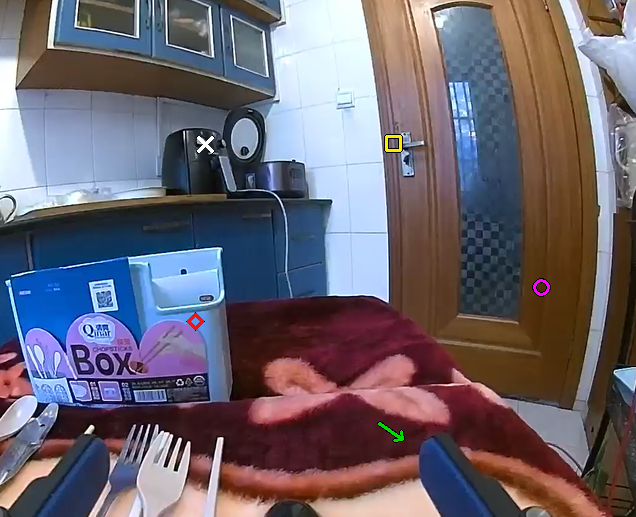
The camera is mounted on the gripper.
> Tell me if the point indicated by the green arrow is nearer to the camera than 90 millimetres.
no
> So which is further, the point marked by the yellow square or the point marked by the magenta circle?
the point marked by the yellow square
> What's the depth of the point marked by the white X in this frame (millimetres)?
~1268 millimetres
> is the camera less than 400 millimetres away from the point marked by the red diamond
yes
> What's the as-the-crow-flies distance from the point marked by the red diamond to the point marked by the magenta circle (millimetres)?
~1385 millimetres
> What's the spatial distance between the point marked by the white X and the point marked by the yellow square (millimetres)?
~727 millimetres
